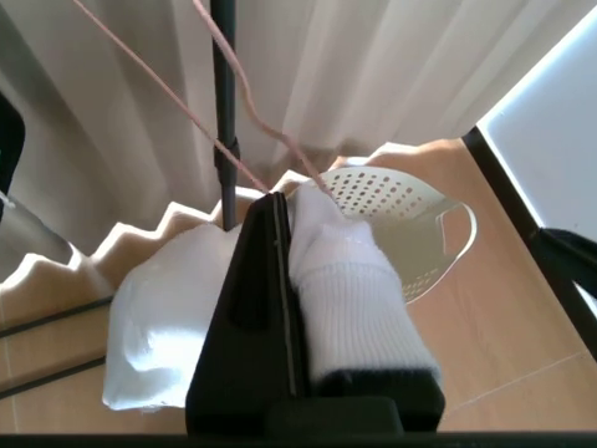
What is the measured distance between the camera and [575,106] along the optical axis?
1224 mm

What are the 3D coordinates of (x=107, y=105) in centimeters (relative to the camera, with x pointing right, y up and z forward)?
(-35.4, 22.1, 72.7)

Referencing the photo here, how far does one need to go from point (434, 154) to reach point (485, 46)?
562mm

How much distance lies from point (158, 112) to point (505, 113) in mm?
1173

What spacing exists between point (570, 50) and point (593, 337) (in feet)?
2.87

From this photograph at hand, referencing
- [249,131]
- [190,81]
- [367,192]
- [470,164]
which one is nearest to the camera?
[190,81]

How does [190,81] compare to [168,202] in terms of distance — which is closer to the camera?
[190,81]

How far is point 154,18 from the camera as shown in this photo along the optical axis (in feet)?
1.99

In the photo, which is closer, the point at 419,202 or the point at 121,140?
the point at 121,140

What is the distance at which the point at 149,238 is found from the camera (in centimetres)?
129.6

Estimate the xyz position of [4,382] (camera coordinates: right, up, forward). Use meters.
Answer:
(-0.822, -0.445, 1.063)

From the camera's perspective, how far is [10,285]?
116.6 centimetres

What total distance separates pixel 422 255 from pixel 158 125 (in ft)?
2.57

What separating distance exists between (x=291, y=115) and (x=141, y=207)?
47.6cm

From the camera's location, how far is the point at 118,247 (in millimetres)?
1268

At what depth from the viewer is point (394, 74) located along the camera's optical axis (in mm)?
1040

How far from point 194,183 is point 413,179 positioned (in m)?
0.60

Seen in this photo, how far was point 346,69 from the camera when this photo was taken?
951mm

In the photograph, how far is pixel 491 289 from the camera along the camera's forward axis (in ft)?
4.69

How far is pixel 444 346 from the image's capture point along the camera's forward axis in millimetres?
1318

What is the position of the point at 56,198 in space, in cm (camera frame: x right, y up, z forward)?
(-56.3, 6.0, 90.1)

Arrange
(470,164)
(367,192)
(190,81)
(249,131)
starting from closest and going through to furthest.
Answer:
(190,81), (249,131), (367,192), (470,164)

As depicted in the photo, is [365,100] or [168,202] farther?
[168,202]
